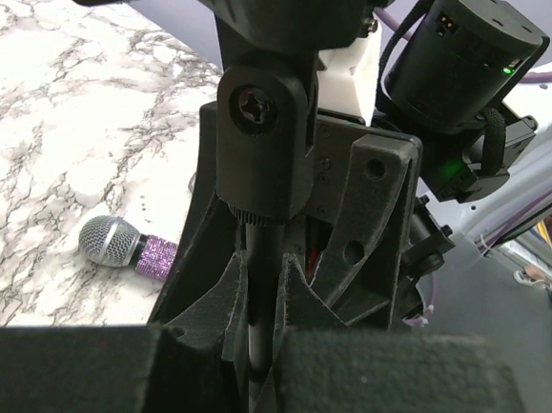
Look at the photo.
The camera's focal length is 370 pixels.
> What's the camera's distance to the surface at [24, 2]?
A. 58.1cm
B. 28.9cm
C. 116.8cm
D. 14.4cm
A
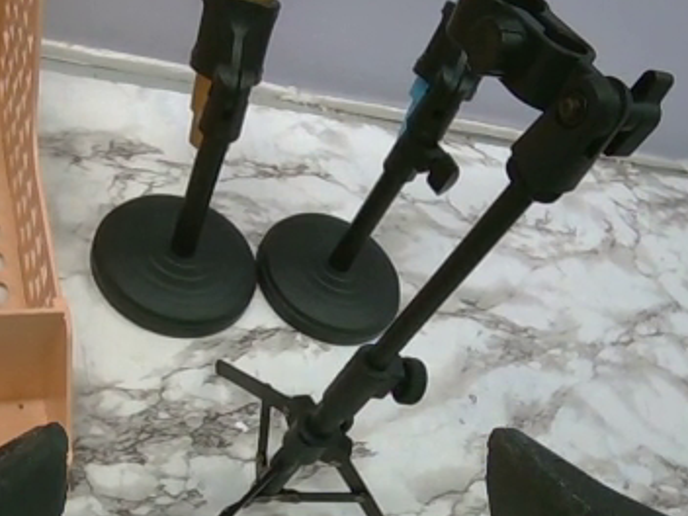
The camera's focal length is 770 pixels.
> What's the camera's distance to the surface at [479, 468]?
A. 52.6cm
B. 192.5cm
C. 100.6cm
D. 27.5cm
A
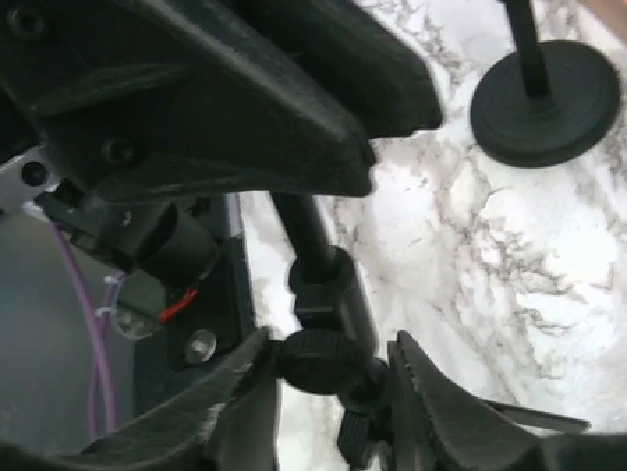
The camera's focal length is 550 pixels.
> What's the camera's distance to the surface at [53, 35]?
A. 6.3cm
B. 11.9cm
B
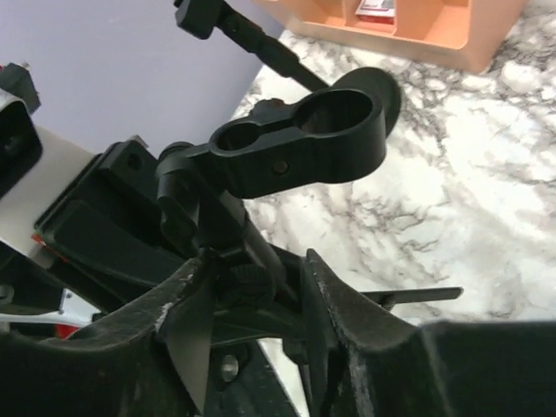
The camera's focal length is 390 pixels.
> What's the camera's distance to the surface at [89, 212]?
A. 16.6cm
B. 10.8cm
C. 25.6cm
A
